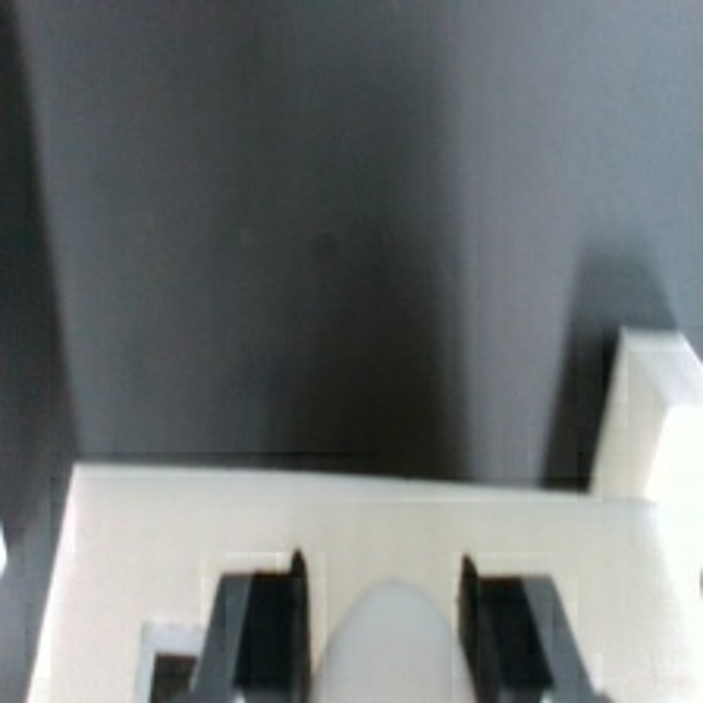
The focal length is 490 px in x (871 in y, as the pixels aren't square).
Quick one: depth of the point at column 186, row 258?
roughly 6.1 in
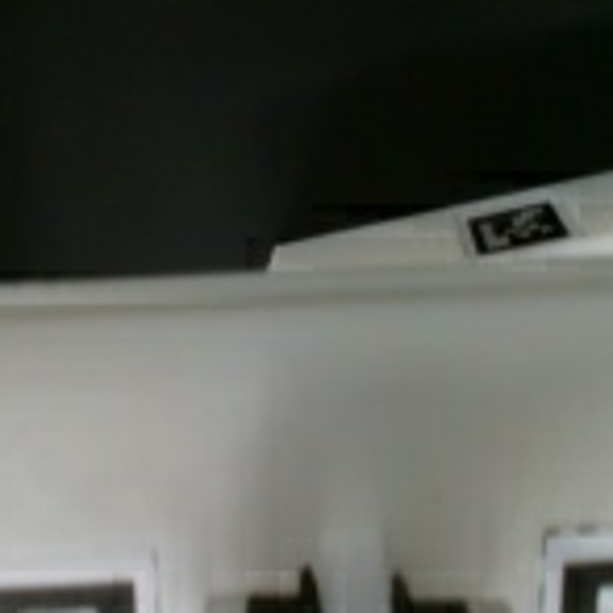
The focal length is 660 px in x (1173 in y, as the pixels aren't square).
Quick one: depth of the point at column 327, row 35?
roughly 6.6 in
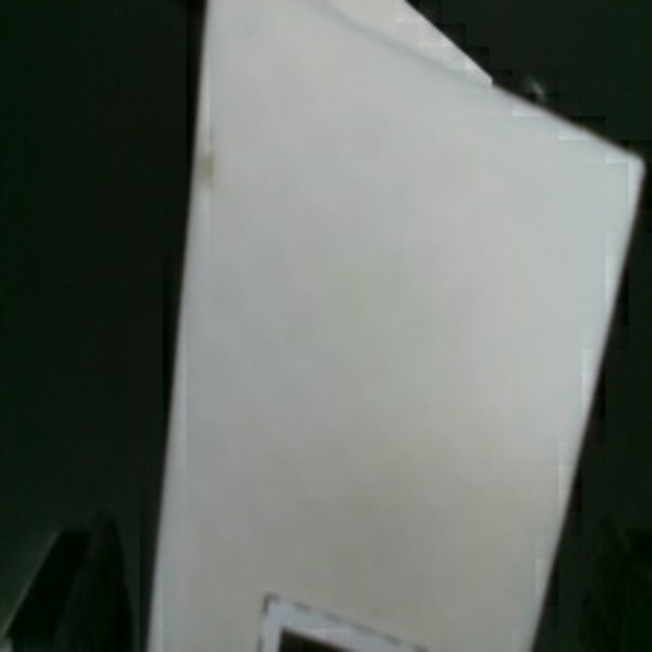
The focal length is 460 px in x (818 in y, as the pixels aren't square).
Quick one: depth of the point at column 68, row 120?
roughly 8.4 in
